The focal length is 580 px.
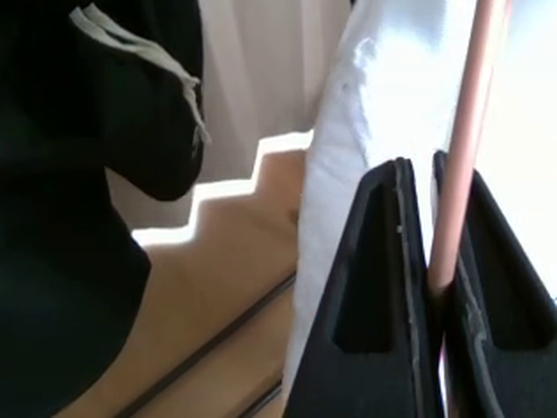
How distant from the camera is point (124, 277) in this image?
1.799 ft

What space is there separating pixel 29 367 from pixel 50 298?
0.180 feet

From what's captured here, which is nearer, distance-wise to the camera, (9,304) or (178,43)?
(9,304)

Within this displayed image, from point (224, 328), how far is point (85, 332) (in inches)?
29.17

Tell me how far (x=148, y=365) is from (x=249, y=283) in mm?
255

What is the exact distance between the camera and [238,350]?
3.950 feet

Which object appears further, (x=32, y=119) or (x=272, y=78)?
(x=272, y=78)

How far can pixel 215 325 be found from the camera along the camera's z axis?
1.23 meters

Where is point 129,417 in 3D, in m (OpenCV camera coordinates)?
(-0.278, 0.393, 1.150)

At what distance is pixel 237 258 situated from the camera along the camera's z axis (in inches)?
51.45

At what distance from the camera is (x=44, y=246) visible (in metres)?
0.44

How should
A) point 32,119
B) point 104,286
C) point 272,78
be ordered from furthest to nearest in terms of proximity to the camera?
point 272,78, point 104,286, point 32,119

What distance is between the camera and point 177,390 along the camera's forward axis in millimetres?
1177

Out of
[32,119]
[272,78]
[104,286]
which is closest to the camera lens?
[32,119]

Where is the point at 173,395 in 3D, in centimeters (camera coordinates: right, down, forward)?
(-20.1, 36.4, 117.2)

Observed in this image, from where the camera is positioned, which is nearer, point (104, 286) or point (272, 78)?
point (104, 286)

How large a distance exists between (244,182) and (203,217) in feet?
0.42

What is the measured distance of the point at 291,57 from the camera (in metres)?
1.18

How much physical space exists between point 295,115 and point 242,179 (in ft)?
0.65

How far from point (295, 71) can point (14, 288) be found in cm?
89.7

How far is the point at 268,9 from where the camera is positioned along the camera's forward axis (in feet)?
3.45

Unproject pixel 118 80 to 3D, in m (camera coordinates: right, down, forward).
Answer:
(-0.109, -0.089, 0.419)

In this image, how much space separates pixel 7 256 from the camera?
0.41 meters
